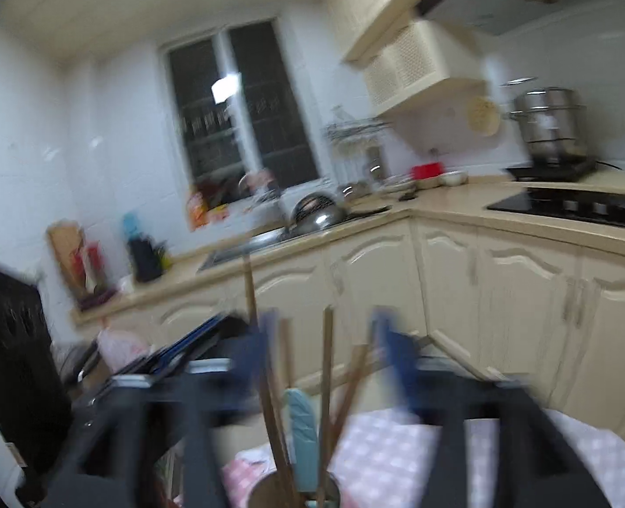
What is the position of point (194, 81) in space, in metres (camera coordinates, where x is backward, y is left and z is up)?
(-1.415, 0.799, 1.126)

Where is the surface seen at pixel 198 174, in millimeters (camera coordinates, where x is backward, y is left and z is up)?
(-1545, 716, 487)

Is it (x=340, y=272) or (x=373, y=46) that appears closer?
(x=340, y=272)

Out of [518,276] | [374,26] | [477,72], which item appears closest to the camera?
[518,276]

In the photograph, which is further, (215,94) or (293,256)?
(215,94)

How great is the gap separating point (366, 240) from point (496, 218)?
1.886ft

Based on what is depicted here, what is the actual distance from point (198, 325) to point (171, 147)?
1.06 metres

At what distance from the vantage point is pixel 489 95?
3.203ft

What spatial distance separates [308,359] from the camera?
47.63 inches

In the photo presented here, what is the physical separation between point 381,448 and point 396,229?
3.337ft

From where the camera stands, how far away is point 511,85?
641mm

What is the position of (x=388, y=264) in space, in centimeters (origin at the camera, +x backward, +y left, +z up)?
(-119.5, -34.0, -4.6)

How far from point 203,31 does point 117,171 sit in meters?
1.11

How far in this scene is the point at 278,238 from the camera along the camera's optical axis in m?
1.42

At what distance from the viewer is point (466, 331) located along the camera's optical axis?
1.00 metres

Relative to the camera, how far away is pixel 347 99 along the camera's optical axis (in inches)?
61.32

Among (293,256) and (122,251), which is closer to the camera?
(293,256)

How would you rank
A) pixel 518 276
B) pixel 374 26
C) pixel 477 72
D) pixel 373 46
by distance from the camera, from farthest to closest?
1. pixel 373 46
2. pixel 374 26
3. pixel 477 72
4. pixel 518 276

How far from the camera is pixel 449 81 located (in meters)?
0.94

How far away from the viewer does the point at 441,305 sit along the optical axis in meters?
1.15

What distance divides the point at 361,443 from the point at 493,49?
5.024 ft

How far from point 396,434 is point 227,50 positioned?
206.9 centimetres

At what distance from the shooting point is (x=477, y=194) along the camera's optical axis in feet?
3.39
